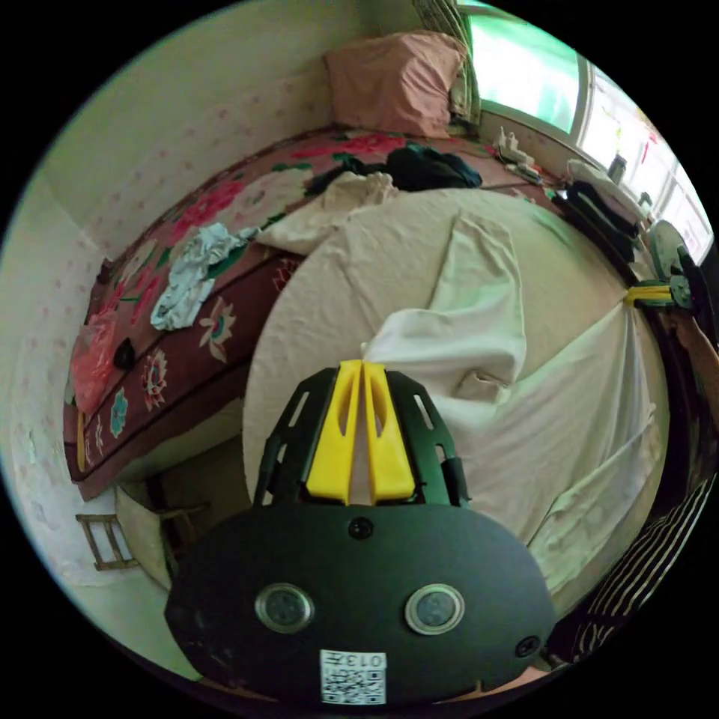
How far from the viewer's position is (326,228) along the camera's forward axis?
35.8cm

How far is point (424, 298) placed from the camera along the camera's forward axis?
0.874 feet

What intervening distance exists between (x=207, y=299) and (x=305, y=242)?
25.8 centimetres

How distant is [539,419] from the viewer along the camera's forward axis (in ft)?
0.641

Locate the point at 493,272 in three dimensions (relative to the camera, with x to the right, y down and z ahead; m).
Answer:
(0.199, -0.137, 0.264)

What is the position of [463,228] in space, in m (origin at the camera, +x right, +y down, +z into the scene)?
(0.177, -0.237, 0.298)

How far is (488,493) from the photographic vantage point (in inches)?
6.99

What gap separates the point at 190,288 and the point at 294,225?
12.03 inches

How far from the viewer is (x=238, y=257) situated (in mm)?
421

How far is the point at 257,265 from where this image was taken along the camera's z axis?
39.6cm

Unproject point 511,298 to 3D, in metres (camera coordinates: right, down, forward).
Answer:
(0.215, -0.093, 0.248)

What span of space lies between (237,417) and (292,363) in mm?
451

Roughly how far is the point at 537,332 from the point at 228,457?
1255 millimetres

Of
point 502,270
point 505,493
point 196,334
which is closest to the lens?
point 505,493

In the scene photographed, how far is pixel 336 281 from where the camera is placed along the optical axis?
11.57 inches

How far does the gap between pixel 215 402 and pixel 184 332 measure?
6.84 inches

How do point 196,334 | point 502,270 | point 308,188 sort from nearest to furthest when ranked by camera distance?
point 502,270
point 196,334
point 308,188

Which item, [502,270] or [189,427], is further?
[189,427]

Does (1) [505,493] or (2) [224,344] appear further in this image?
(2) [224,344]

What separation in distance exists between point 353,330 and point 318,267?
13.3 cm

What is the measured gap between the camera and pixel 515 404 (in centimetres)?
20.4

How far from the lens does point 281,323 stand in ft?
0.925

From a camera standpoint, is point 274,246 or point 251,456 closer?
point 251,456
